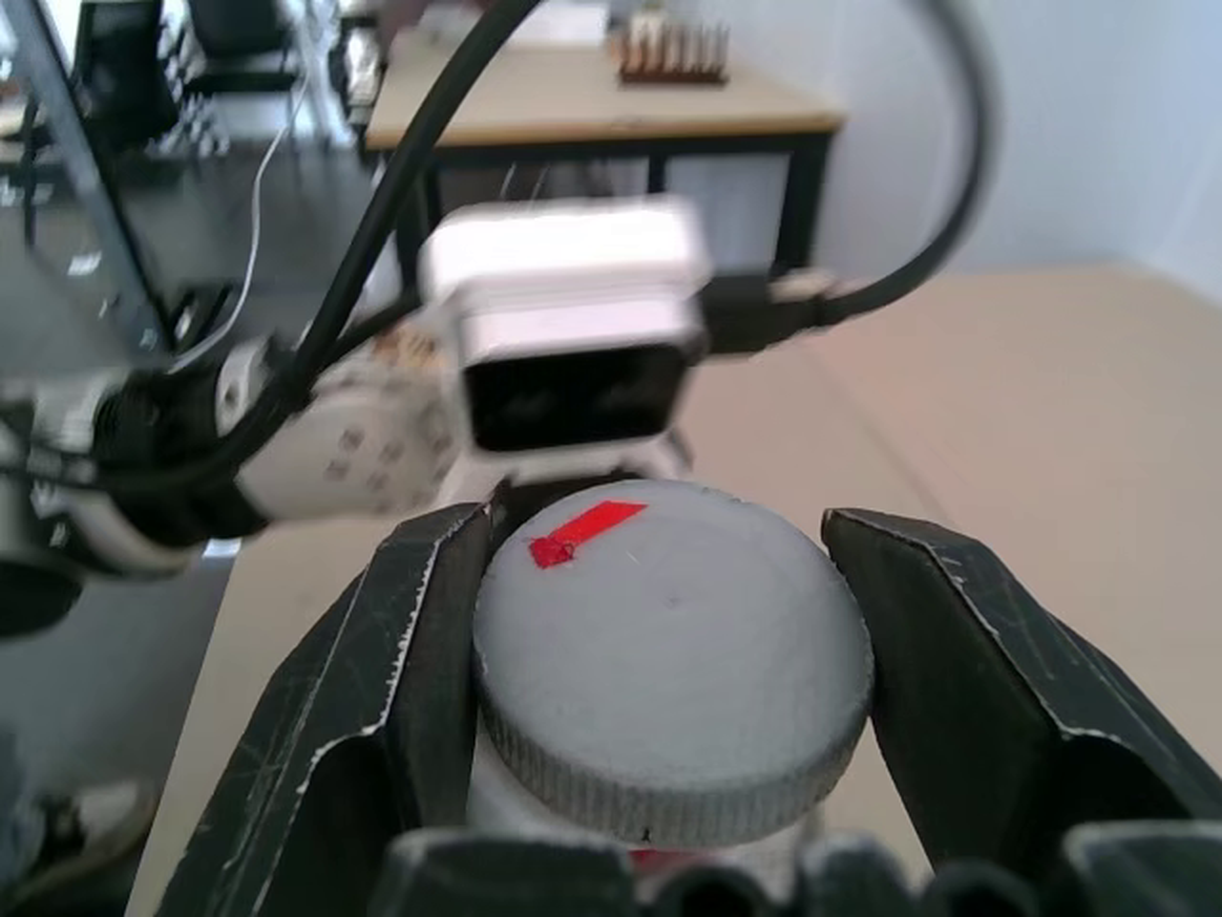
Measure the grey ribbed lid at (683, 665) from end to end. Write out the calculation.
True span ≈ 4.3 cm
Edges: (478, 665), (871, 665)
Apparent span = 871 - 478 = 393 px
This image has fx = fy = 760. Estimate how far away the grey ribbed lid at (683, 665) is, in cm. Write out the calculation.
Distance from the camera = focal length * true span / apparent span = 760 * 4.3 / 393 = 8.3 cm
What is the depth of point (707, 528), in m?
0.101
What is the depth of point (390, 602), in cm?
7.1
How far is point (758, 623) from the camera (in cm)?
8.7
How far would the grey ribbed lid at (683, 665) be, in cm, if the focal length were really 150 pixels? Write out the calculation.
Distance from the camera = focal length * true span / apparent span = 150 * 4.3 / 393 = 1.6 cm
